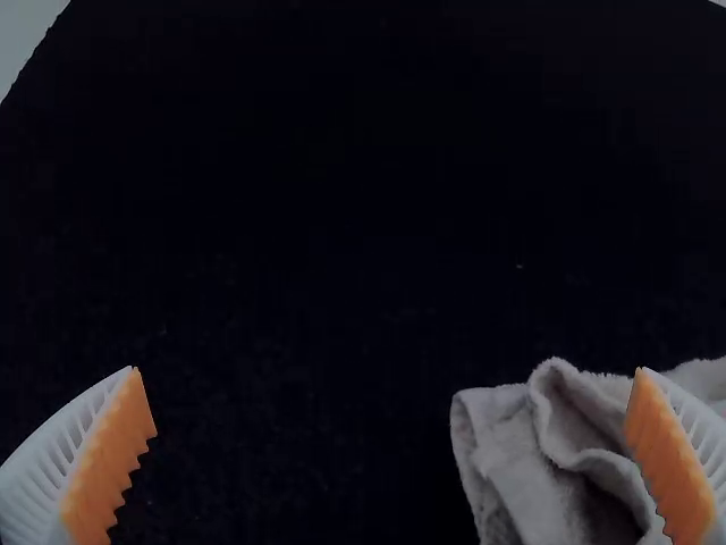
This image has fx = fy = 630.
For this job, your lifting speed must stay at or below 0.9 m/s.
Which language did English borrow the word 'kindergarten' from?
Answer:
German
Looking at this photo, is point (623,30) farther from the camera than point (298,445)?
Answer:
Yes.
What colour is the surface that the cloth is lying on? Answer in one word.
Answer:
Black
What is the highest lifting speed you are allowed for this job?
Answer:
0.9 m/s
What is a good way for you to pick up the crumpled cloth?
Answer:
Pinch one of its raised folds gently and lift it slowly.
depth check: point (509,302) vs point (73,293), which is farther
Answer:
I think point (509,302).
Please report the distance between the lens and point (65,501). Answer in centimeters.
Answer:
Depth: 8.0 centimeters.
closer one? point (75,416) / the towel near (511,444)
Answer:
Should be point (75,416).
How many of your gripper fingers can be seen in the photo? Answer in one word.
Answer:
Two
